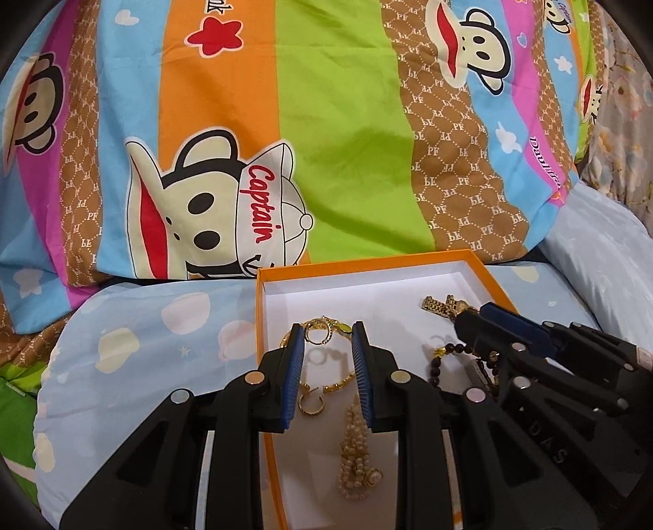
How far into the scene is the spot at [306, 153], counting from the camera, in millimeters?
238 millimeters

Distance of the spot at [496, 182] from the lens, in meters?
0.270 meters

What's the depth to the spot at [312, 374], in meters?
0.159 meters

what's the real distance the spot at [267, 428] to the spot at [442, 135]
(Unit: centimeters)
33.1 centimeters

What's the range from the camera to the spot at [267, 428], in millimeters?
65 millimeters

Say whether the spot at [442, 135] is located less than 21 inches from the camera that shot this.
Yes

